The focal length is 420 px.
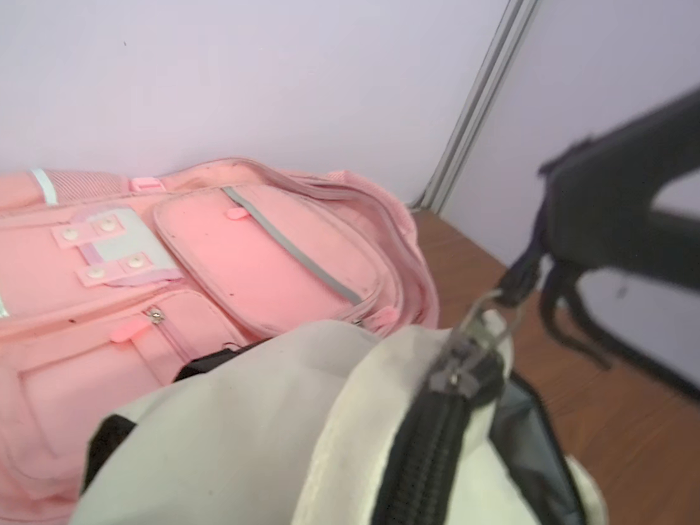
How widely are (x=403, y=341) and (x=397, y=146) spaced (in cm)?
60.1

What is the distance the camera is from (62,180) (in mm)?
365

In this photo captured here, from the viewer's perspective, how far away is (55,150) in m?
0.36

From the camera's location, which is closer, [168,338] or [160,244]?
[168,338]

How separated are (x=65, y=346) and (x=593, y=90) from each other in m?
0.66

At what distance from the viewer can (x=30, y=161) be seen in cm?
35.5

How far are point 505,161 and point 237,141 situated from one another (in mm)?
411

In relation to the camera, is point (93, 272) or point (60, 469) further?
point (93, 272)

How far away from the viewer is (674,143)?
7.6 centimetres

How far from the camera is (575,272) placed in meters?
0.09

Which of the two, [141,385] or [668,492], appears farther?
[668,492]

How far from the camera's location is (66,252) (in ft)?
0.98

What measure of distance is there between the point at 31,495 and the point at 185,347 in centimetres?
11.5

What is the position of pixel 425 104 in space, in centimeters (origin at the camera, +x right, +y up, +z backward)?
(10.2, 21.2, -65.6)

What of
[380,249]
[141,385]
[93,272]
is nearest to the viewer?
[141,385]

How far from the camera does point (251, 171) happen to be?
445 mm

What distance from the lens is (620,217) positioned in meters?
0.08

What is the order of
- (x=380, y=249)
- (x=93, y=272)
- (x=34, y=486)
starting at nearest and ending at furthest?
(x=34, y=486), (x=93, y=272), (x=380, y=249)

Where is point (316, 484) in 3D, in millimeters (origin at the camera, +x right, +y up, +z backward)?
(-7, -38, -75)

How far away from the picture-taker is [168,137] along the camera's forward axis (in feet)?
1.41

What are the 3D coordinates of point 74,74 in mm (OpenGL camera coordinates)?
(-245, 157, -348)

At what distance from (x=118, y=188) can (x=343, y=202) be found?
22.2cm

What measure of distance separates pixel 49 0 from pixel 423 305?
38.9 cm
